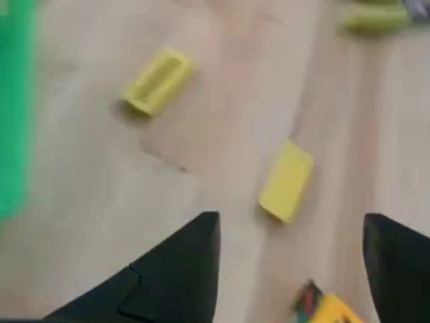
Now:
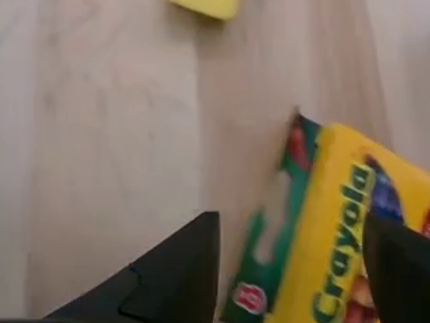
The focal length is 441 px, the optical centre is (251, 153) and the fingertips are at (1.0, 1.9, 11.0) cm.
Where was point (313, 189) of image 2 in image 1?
out of view
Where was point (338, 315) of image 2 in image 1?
out of view
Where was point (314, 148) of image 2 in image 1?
[316, 304]
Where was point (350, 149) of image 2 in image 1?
[336, 311]
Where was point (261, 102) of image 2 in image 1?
[293, 270]
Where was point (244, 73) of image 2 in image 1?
[290, 253]
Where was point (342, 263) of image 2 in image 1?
out of view
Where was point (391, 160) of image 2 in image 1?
out of view
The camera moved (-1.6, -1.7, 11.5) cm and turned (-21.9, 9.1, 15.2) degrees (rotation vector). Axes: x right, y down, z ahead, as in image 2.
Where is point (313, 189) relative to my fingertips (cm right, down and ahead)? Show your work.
Same point in image 1: out of view, so can't triangulate
Depth by eye: about 13.3 cm
Right of the camera = (x - centre x) * depth / focal length = (313 - 251) * 13.3 / 441 = 1.9 cm
Down from the camera = (y - centre y) * depth / focal length = (189 - 153) * 13.3 / 441 = 1.1 cm
Offset = (right, down, depth) - fingertips = (1.9, 1.1, 13.3) - (1.0, 1.9, 11.0) = (0.9, -0.8, 2.3) cm
Between the fingers? no
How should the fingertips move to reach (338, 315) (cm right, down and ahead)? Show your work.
Same point in image 1: out of view, so can't triangulate
Depth by eye: about 12.4 cm
Right of the camera = (x - centre x) * depth / focal length = (338 - 251) * 12.4 / 441 = 2.4 cm
Down from the camera = (y - centre y) * depth / focal length = (315 - 153) * 12.4 / 441 = 4.6 cm
Offset = (right, down, depth) - fingertips = (2.4, 4.6, 12.4) - (1.0, 1.9, 11.0) = (1.4, 2.7, 1.4) cm
Between the fingers? no
